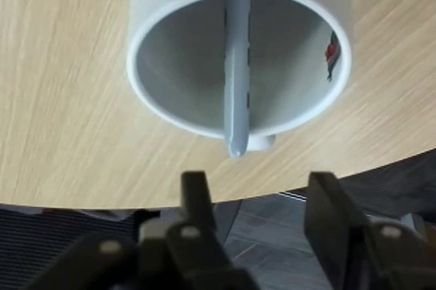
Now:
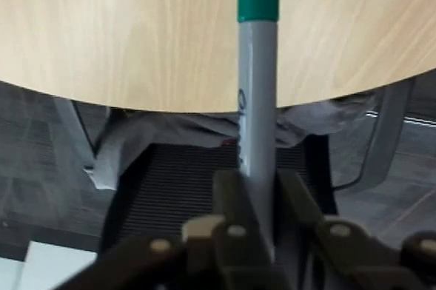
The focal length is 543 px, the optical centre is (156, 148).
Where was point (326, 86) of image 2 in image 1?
[160, 196]
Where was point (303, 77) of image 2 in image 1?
[134, 184]
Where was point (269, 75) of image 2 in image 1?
moved
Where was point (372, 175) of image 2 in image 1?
hidden
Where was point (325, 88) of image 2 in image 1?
[158, 197]
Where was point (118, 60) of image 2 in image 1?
out of view
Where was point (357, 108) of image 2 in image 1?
hidden
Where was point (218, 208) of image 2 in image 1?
on the gripper
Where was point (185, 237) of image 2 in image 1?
on the gripper
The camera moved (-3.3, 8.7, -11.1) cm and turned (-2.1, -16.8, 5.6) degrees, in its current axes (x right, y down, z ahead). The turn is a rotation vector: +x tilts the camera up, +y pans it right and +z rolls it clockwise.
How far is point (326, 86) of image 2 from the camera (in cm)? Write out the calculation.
In image 1: (160, 196)
Lens distortion: small
With the camera's turn undone = (160, 196) rotated by (2.1, 16.8, -5.6) degrees = (328, 169)
Parallax in y = 169 - 86 = 83 px
Pixels from centre = 169 - 148 = 21 px
Depth = (focal length × move down - pixels from centre × move ahead) / parallax = (543 × 8.7 - 21 × (-11.1)) / 83 = (4724.1 - (-233.1)) / 83 = 4957.2 / 83 = 59.7 cm
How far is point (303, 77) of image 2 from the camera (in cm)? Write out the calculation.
In image 1: (134, 184)
Lens distortion: small
With the camera's turn undone = (134, 184) rotated by (2.1, 16.8, -5.6) degrees = (299, 159)
Parallax in y = 159 - 77 = 82 px
Pixels from centre = 159 - 148 = 11 px
Depth = (focal length × move down - pixels from centre × move ahead) / parallax = (543 × 8.7 - 11 × (-11.1)) / 82 = (4724.1 - (-122.1)) / 82 = 4846.2 / 82 = 59.1 cm
